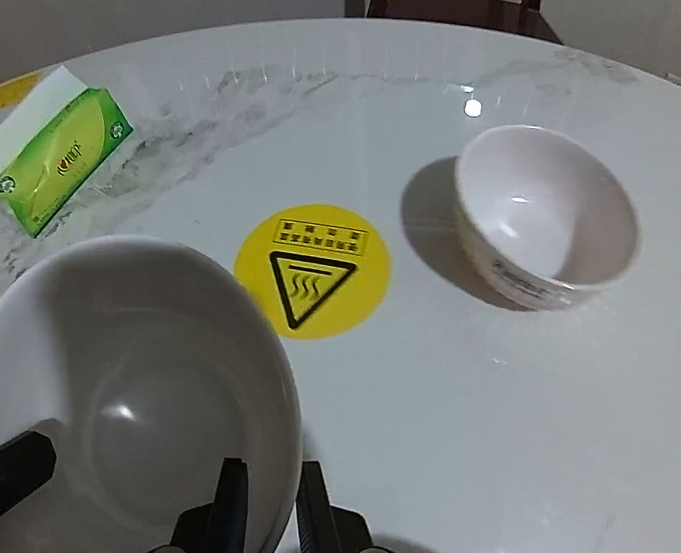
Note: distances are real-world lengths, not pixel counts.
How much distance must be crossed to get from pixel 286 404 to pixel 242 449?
5.7cm

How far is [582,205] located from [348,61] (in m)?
0.251

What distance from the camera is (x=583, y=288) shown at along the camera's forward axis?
19.7 centimetres

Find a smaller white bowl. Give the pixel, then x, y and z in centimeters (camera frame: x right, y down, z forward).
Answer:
(548, 215), at (14.8, -4.7, 29.0)

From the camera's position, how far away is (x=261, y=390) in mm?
138

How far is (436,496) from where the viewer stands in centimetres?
20.9

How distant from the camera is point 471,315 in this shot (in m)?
0.260

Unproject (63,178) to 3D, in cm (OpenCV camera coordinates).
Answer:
(-22.3, -9.1, 31.1)

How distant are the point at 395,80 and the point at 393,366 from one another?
0.263 m

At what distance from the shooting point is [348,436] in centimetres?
22.8

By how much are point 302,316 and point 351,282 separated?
3.7 centimetres

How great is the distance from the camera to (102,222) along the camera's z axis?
0.314 m

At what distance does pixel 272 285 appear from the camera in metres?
0.275

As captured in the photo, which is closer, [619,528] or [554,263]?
[619,528]

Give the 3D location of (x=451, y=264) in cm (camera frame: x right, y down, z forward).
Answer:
(7.1, -0.9, 27.8)

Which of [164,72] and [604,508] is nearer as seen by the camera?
[604,508]

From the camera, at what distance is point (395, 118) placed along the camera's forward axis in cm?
34.7

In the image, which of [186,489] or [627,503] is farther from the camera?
[627,503]

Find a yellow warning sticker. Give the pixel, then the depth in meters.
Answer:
(313,273), 0.278 meters
